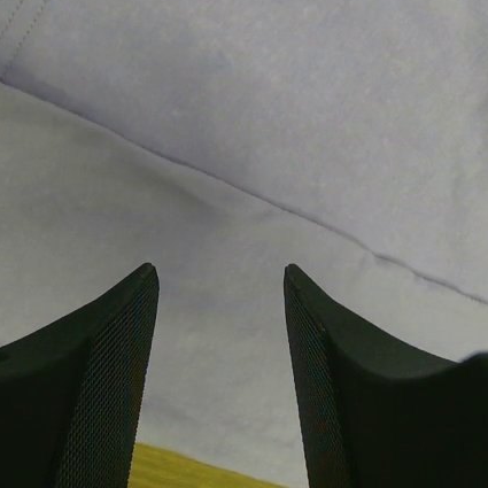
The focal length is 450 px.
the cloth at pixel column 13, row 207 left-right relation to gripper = left
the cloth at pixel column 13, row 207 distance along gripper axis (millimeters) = 26
